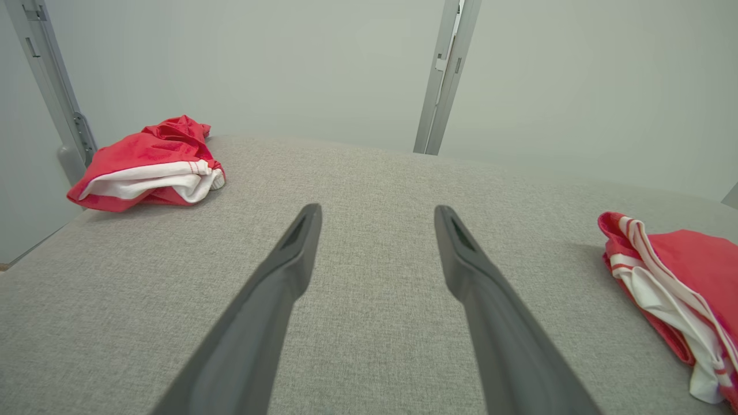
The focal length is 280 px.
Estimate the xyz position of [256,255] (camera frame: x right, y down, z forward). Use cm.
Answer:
(-9.9, 5.2, 24.4)

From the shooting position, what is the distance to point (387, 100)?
73.9 cm

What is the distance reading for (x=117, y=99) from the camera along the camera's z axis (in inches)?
30.81

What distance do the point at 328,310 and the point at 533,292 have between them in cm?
17.7

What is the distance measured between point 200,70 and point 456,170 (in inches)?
28.24

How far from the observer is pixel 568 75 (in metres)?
0.68

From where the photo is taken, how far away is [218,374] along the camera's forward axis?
0.176ft

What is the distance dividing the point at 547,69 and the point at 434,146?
0.33 m

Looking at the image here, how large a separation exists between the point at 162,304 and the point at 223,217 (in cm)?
10.0

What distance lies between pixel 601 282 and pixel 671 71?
76.4 centimetres

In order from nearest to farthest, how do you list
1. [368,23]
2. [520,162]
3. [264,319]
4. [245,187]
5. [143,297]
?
[264,319] < [143,297] < [245,187] < [368,23] < [520,162]

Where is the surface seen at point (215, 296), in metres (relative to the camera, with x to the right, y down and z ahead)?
(-0.116, 0.076, 0.209)

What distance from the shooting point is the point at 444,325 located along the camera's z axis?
0.689 ft

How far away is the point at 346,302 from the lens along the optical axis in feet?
0.71

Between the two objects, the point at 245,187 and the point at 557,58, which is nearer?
the point at 245,187

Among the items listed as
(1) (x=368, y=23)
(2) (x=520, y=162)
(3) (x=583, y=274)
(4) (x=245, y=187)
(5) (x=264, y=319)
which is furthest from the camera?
(2) (x=520, y=162)

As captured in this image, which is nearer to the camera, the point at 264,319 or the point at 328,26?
the point at 264,319

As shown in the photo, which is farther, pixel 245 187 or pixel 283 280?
pixel 245 187

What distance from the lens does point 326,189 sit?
33.8cm

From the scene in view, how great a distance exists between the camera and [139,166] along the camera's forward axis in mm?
263

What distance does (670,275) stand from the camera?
0.717ft

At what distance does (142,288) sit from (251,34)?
2.213 ft

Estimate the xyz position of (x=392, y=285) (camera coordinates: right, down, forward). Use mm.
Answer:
(19, 74, 234)
